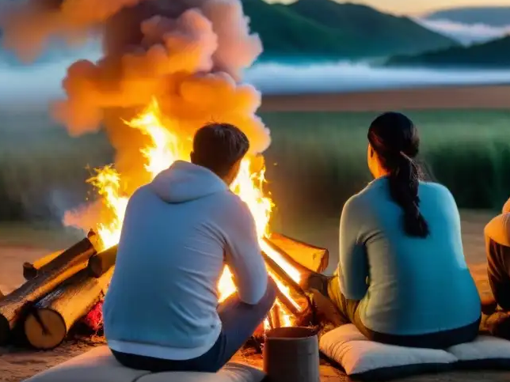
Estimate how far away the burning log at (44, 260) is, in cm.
799.6
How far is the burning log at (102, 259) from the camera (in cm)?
736.7
